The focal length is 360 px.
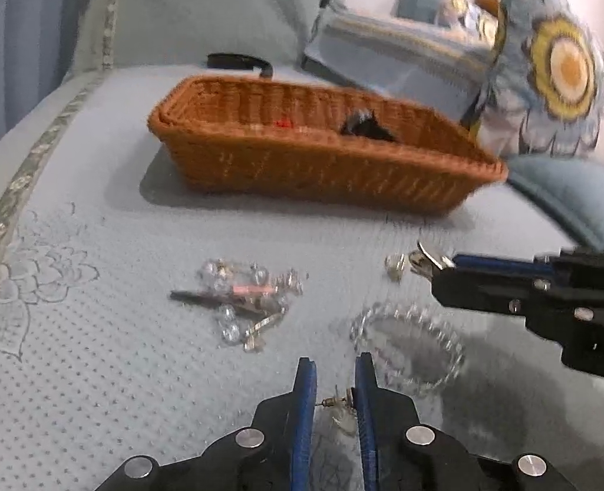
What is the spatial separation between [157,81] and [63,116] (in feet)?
0.888

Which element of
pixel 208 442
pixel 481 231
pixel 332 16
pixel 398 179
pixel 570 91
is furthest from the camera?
pixel 332 16

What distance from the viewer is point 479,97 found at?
522 millimetres

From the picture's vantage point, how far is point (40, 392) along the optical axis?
0.408 ft

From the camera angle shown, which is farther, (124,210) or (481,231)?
(481,231)

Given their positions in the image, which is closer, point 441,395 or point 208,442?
point 208,442

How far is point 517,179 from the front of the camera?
481mm

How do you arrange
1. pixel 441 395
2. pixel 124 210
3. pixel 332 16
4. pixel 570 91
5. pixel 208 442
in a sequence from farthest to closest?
pixel 332 16 > pixel 570 91 > pixel 124 210 > pixel 441 395 > pixel 208 442

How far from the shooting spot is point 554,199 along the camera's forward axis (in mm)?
432

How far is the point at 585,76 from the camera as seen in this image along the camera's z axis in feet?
1.377

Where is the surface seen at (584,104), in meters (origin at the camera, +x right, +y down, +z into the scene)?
(0.471, -0.259, 0.445)

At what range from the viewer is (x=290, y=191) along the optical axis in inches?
11.02

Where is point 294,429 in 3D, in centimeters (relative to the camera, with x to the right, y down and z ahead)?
(-0.3, 4.4, 7.9)

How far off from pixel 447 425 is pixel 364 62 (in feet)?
2.910

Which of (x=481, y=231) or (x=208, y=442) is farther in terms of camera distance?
(x=481, y=231)

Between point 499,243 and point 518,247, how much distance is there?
2.5cm

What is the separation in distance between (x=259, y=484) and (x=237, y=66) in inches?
41.54

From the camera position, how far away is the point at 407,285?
0.732ft

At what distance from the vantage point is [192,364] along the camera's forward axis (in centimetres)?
15.5

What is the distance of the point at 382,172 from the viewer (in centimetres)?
26.2

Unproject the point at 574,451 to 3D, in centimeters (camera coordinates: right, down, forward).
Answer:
(14.7, 11.0, 13.1)

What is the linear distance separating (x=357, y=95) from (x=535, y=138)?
0.316m

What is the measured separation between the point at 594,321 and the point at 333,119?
36.1cm
